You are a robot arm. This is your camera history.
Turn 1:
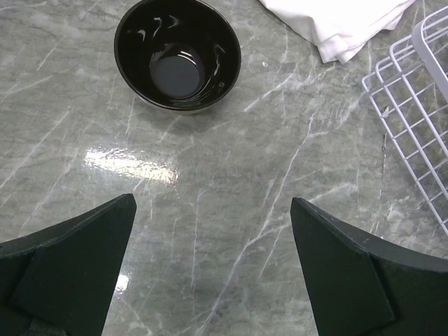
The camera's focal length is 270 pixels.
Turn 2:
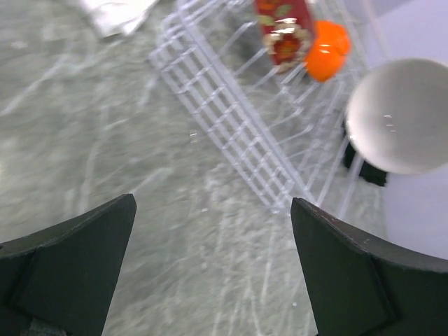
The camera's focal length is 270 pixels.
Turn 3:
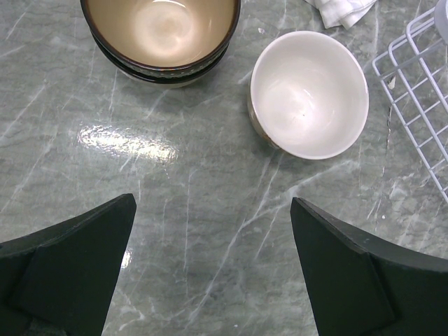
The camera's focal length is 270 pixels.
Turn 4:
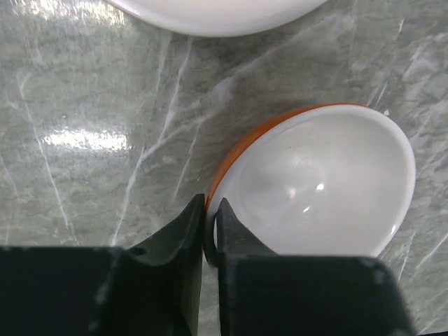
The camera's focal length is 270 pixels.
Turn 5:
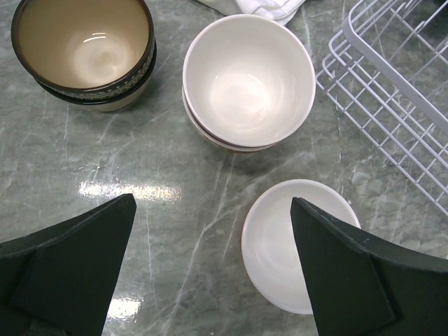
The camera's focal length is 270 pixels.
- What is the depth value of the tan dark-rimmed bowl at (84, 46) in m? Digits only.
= 0.268
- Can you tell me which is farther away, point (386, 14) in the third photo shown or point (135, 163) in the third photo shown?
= point (386, 14) in the third photo shown
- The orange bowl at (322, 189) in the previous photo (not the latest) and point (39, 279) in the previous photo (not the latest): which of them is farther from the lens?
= orange bowl at (322, 189) in the previous photo (not the latest)
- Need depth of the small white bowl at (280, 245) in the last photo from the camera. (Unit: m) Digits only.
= 0.289
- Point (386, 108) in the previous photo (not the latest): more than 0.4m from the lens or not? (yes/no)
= No.
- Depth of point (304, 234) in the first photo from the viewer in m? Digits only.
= 0.125
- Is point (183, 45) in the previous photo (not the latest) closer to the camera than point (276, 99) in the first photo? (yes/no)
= Yes.
